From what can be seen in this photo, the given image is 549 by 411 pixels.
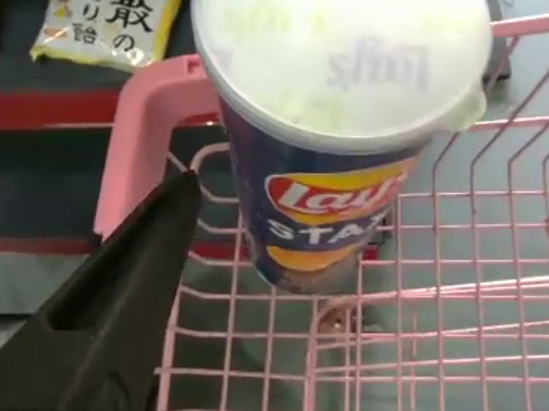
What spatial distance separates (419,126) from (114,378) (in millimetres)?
77

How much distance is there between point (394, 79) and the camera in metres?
0.11

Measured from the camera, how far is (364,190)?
14.0cm

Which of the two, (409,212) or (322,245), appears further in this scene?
(409,212)

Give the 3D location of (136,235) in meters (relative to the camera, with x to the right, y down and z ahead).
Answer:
(-0.027, 0.006, 0.103)

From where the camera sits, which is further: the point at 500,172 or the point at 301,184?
the point at 500,172

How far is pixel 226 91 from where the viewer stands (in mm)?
111

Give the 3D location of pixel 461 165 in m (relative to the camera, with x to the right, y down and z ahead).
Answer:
(0.382, -0.082, 0.956)

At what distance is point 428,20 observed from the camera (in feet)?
0.37

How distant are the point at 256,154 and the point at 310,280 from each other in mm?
138

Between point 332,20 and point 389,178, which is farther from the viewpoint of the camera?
point 389,178

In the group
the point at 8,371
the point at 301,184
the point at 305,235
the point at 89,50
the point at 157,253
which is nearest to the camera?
the point at 8,371

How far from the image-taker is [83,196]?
0.95m

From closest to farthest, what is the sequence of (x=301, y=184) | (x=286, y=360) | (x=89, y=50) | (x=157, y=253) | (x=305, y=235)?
(x=157, y=253) → (x=301, y=184) → (x=305, y=235) → (x=89, y=50) → (x=286, y=360)

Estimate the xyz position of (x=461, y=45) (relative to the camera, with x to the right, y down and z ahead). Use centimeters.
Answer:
(4.4, -3.8, 11.1)

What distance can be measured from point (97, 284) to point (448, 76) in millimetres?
85

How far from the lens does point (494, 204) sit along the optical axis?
2.882ft

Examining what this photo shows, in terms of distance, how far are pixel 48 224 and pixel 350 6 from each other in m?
0.94

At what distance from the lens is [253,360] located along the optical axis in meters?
0.90

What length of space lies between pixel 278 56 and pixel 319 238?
0.09 metres

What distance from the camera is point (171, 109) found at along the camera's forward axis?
23.7 centimetres

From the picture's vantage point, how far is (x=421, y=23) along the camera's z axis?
0.11 m

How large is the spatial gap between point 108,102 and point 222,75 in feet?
1.42
